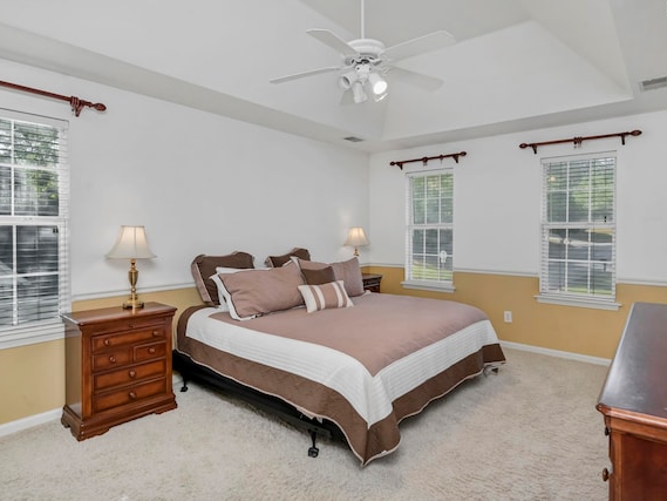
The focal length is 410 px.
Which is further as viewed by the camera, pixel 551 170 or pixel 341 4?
pixel 551 170

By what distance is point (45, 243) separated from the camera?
9.46ft

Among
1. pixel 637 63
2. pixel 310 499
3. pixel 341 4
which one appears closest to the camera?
pixel 310 499

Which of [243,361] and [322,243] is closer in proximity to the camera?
[243,361]

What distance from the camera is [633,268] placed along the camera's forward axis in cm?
399

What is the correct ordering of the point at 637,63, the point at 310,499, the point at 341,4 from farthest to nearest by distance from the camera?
the point at 341,4 > the point at 637,63 > the point at 310,499

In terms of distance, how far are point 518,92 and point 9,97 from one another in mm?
4223

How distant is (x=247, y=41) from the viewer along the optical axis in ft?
10.6

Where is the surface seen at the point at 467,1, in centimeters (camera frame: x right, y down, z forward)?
(108, -200, 334)

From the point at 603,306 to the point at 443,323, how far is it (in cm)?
207

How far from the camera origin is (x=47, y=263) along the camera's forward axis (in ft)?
9.50

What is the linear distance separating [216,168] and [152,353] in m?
1.85

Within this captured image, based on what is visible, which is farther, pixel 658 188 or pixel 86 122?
pixel 658 188

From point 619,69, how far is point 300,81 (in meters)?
2.57

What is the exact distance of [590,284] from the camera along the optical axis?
14.0 ft

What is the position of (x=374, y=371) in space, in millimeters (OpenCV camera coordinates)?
(228, 676, 2302)

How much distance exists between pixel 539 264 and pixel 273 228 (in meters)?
2.92

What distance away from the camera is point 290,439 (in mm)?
2586

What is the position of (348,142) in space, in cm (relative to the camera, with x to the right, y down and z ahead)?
(19, -136, 519)

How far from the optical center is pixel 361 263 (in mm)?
5854

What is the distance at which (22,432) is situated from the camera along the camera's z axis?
2683mm

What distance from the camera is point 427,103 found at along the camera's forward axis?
4603 millimetres

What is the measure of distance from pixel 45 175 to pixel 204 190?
1.28 meters
